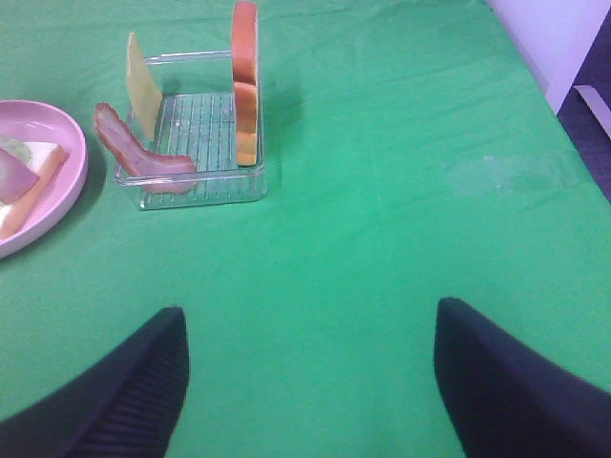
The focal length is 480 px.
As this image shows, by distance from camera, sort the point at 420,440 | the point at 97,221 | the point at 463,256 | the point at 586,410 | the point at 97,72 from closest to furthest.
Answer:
1. the point at 586,410
2. the point at 420,440
3. the point at 463,256
4. the point at 97,221
5. the point at 97,72

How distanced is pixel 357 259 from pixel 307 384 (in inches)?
4.55

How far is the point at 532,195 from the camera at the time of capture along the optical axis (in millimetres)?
455

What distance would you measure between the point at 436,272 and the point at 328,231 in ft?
0.329

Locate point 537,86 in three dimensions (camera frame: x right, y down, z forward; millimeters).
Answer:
(267, -146, 557)

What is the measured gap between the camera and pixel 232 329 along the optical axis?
378mm

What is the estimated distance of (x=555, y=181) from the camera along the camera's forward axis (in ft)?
1.527

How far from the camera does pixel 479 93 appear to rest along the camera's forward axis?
0.552 m

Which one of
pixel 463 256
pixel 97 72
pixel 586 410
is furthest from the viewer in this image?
pixel 97 72

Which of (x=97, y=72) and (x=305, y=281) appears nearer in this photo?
(x=305, y=281)

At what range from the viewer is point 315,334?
1.223 feet

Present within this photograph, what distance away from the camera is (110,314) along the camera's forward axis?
15.32 inches

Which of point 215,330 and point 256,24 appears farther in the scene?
point 256,24

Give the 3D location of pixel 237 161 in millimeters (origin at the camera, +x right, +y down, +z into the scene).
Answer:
(-70, -51, 485)

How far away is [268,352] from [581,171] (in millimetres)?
350

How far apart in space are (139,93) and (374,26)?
32.9 cm

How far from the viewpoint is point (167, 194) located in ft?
1.514

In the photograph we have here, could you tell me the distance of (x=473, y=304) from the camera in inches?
15.17

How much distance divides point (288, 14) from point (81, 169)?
373 millimetres

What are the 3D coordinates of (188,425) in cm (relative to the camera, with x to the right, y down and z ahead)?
(-8.2, 14.8, 33.5)

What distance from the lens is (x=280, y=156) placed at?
0.498 m

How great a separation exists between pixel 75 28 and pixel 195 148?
1.026 ft

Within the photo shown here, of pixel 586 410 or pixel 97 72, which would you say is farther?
pixel 97 72
